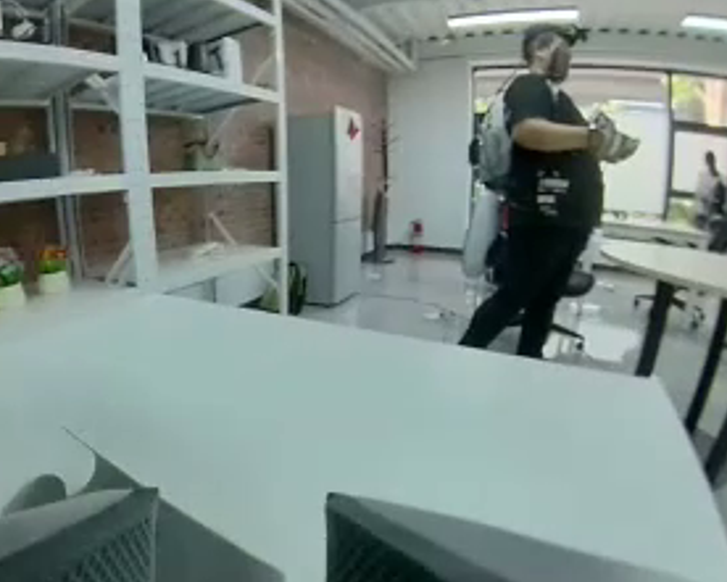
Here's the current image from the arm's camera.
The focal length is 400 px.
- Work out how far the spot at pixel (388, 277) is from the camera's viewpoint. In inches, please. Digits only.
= 170
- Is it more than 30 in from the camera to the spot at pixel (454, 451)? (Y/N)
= N
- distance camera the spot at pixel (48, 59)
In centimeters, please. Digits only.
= 86
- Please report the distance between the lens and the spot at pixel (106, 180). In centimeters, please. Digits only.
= 111
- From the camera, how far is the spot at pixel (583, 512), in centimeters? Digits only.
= 25
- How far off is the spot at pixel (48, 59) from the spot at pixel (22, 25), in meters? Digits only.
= 0.35
